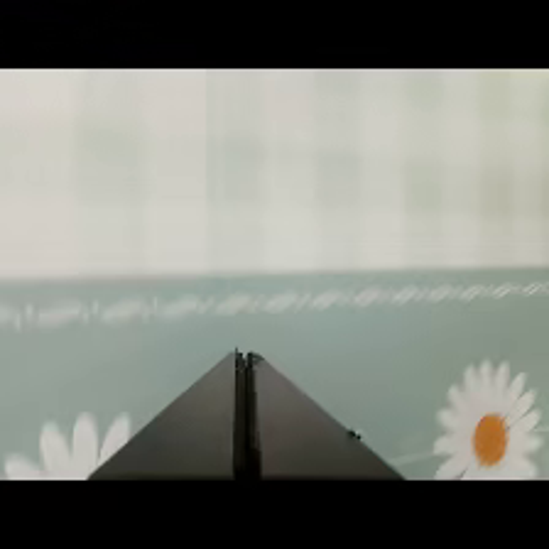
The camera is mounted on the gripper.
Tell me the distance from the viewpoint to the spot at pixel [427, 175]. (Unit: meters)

0.438 meters

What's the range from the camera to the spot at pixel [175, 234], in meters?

0.349 meters

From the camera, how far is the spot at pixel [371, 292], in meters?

0.418 meters

